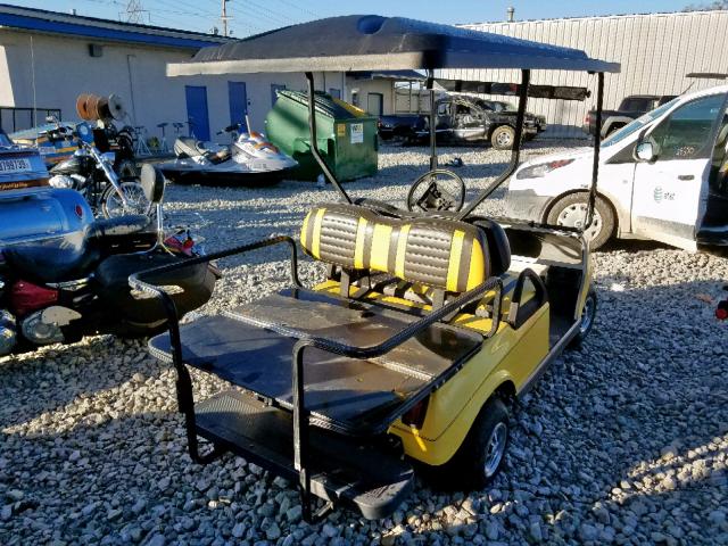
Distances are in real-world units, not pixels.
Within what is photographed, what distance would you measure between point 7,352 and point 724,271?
6.91m

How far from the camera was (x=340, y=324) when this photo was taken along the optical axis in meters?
3.00

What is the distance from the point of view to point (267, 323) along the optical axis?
295cm

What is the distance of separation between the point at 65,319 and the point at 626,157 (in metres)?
5.96

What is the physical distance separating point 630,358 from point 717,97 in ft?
11.5

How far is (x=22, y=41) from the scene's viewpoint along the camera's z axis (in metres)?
13.4

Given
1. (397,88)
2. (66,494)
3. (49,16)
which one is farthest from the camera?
(397,88)

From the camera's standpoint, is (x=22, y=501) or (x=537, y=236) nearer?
(x=22, y=501)

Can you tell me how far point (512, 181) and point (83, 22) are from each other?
42.5 feet

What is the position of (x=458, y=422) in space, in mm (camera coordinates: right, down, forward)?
(423, 666, 2514)

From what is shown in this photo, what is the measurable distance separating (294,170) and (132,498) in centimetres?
999

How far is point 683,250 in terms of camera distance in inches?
284

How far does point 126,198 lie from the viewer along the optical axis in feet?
27.4

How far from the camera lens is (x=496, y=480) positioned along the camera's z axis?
2896 millimetres

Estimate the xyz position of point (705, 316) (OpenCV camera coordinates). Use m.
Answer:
(3.06, 0.39, 5.05)

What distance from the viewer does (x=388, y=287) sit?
11.7 ft

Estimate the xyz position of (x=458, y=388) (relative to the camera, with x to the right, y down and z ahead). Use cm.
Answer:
(43, 52, 253)

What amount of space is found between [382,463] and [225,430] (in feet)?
2.54

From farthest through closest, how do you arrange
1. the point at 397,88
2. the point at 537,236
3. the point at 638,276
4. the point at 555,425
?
1. the point at 397,88
2. the point at 638,276
3. the point at 537,236
4. the point at 555,425

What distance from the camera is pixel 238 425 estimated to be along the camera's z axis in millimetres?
2721

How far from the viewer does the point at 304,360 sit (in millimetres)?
2674
